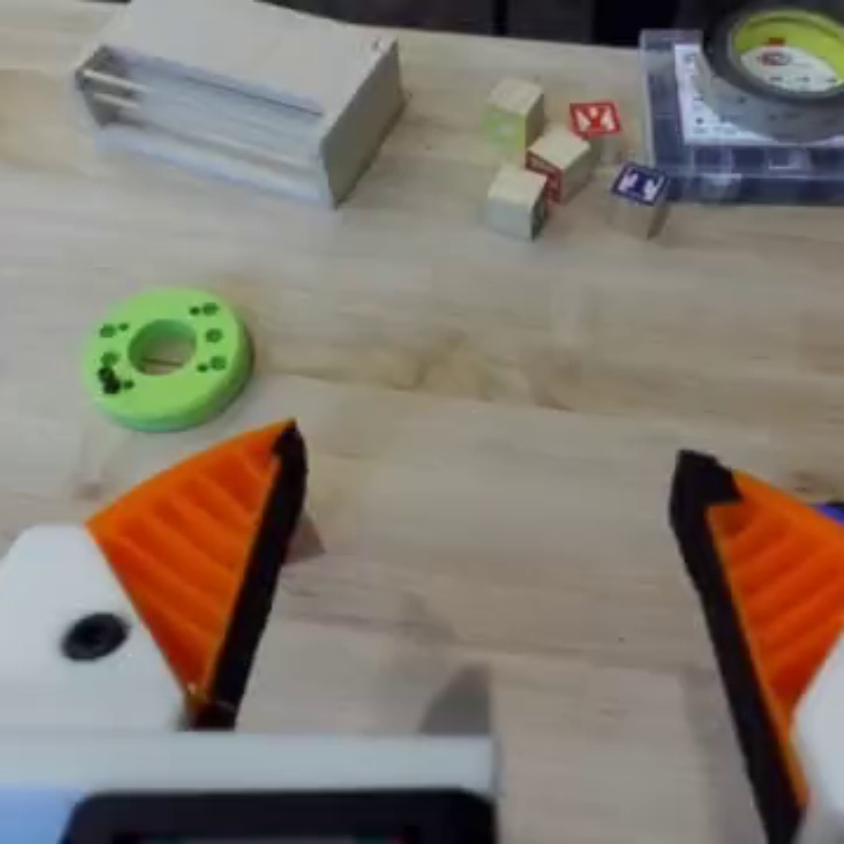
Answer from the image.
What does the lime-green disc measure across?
Width-wise, the lime-green disc comes in at 3.6 inches.

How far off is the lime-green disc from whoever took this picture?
In this image, the depth of the lime-green disc is roughly 19.5 inches.

